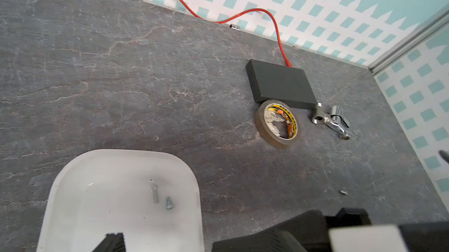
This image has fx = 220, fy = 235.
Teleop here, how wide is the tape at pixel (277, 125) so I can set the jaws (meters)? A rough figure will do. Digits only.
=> 0.10
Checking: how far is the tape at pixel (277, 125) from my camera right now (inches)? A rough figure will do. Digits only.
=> 18
